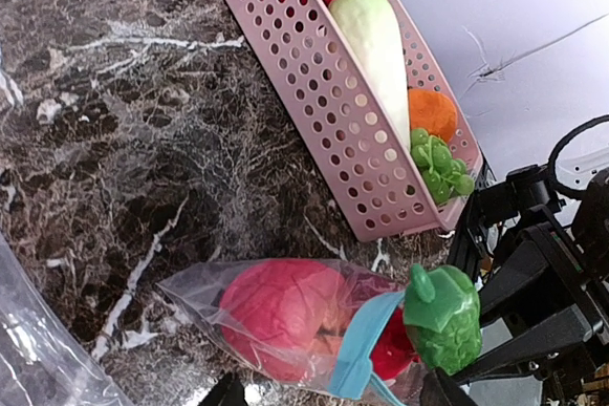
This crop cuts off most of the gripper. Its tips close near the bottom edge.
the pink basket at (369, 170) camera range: 27.0 centimeters
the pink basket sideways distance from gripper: right by 2.9 centimeters
